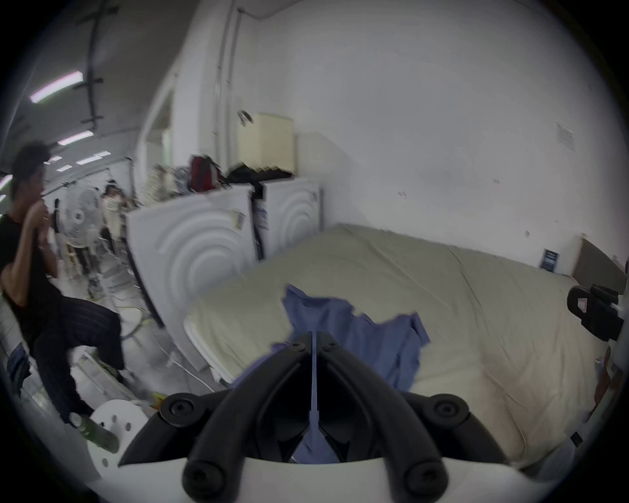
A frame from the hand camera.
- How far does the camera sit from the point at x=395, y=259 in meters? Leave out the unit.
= 0.77
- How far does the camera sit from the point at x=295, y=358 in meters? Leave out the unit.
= 0.08
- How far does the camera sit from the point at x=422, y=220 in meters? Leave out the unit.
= 1.12
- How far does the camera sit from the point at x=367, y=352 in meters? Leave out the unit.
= 0.36
